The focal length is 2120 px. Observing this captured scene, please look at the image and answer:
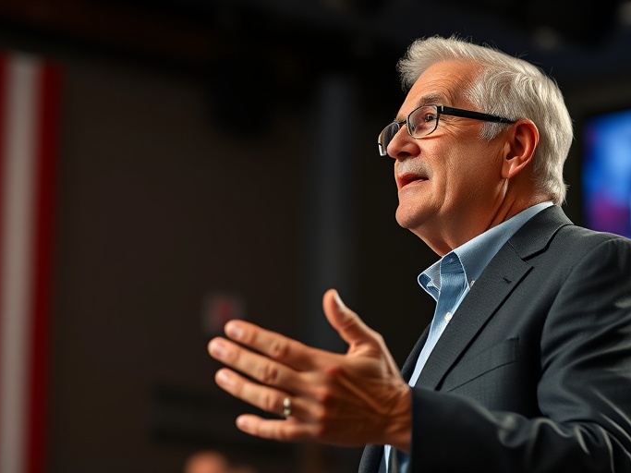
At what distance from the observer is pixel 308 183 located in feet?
55.6

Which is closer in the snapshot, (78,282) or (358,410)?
(358,410)

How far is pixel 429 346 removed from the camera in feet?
11.1

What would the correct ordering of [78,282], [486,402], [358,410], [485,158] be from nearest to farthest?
[358,410] → [486,402] → [485,158] → [78,282]

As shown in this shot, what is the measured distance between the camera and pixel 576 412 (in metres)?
2.60

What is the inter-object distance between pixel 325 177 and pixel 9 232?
3.33 metres

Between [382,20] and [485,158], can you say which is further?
[382,20]

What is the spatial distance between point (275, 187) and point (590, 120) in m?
3.70

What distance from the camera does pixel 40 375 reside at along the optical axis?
1356cm

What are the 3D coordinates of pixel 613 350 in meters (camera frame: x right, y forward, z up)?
(0.38, 2.69, -0.14)

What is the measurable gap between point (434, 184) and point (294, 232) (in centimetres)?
1327

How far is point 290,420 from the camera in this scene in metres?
2.28

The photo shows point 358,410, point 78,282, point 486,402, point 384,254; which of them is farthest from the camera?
point 384,254

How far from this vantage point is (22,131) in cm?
1397

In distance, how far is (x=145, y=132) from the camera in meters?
15.4

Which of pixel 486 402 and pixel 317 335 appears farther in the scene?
pixel 317 335

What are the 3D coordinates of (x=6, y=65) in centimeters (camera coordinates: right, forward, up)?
(-204, 1395, 113)

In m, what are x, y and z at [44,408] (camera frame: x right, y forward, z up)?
(-1.74, 13.60, -1.10)

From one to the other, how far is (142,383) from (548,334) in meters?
12.2

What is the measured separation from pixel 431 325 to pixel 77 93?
37.9 ft

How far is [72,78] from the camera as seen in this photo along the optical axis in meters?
14.8

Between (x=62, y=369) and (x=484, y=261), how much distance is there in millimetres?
10866

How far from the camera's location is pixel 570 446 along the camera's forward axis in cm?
247
